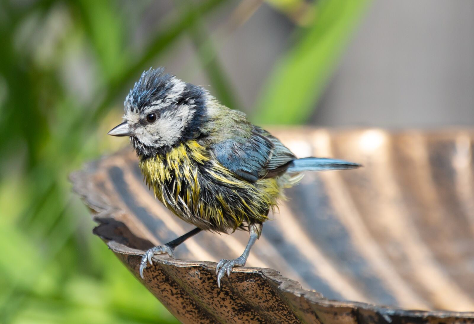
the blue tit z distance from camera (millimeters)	291
